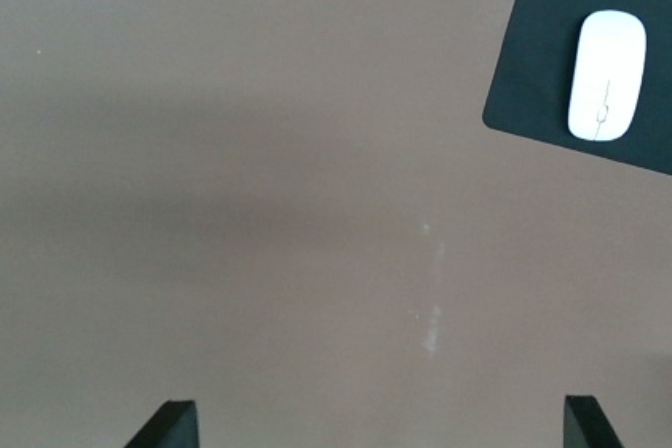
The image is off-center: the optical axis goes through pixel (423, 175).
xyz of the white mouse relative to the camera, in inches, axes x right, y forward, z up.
(6.2, 20.7, 3.4)
